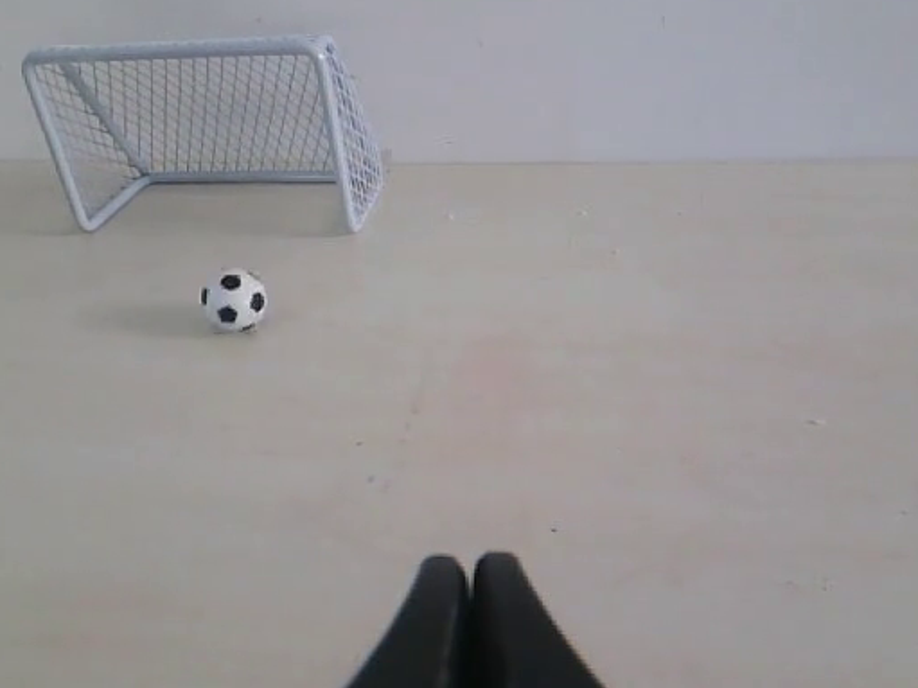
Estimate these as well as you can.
The lateral correction needed for the ball is to the left.
Seen from the camera, the ball lies at a depth of 493 mm.
